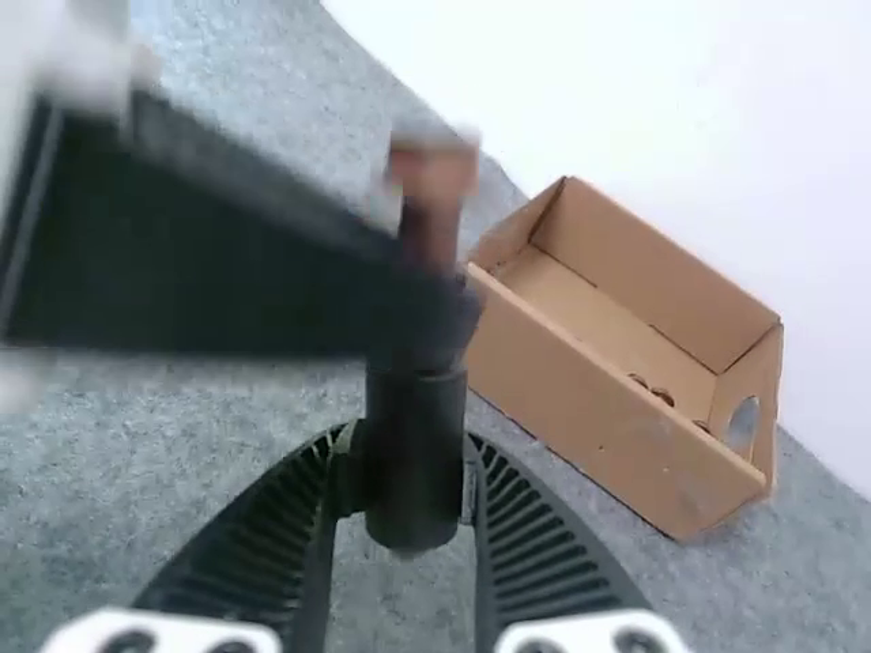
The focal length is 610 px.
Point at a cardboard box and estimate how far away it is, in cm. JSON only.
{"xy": [603, 313], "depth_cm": 46.9}
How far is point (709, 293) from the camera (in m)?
0.453
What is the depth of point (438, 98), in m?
0.602
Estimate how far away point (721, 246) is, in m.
0.472
